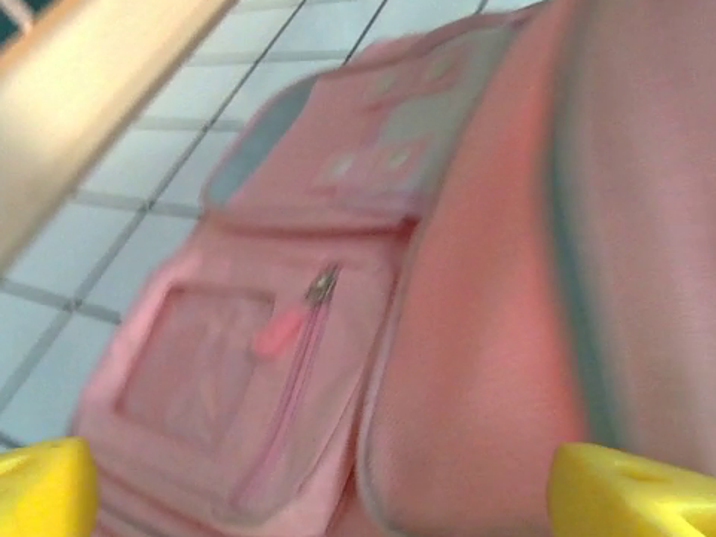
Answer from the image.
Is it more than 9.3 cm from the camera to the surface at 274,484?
Yes

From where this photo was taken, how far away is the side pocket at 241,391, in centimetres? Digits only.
24

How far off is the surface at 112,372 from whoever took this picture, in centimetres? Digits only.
28

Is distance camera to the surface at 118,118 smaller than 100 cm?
Yes

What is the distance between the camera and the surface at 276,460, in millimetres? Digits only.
213

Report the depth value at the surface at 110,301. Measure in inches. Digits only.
16

